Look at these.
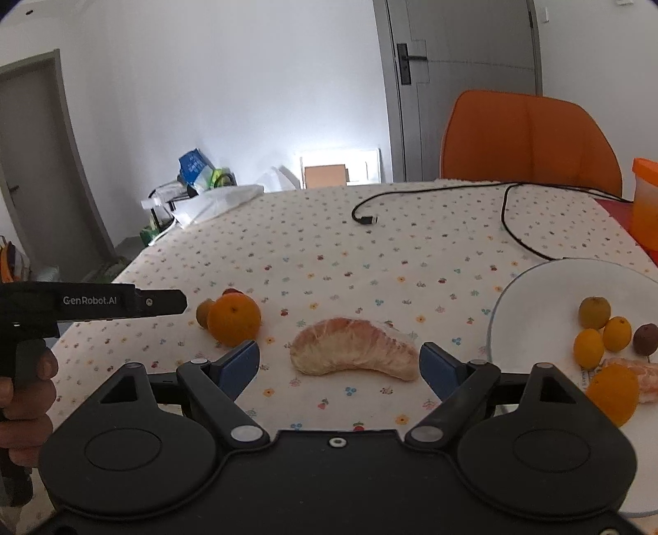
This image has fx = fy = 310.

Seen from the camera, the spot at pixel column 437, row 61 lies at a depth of 4 ft.
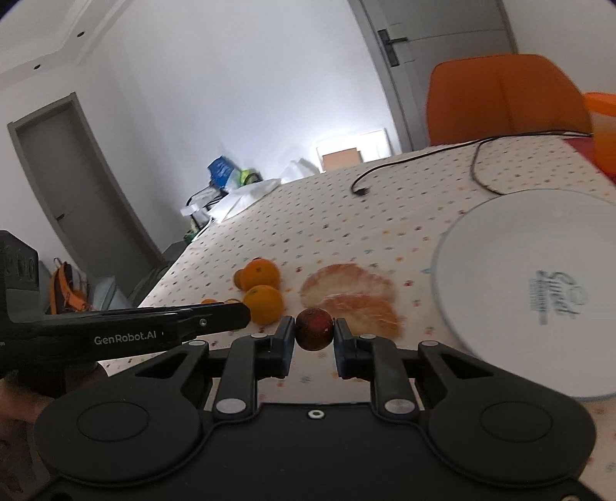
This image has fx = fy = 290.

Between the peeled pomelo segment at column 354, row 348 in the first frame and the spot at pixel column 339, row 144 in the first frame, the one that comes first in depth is the peeled pomelo segment at column 354, row 348 in the first frame.
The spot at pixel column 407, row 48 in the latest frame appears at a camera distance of 4 ft.
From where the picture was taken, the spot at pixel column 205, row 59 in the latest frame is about 5 ft away.
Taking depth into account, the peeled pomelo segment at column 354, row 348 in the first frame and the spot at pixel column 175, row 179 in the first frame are 7 ft apart.
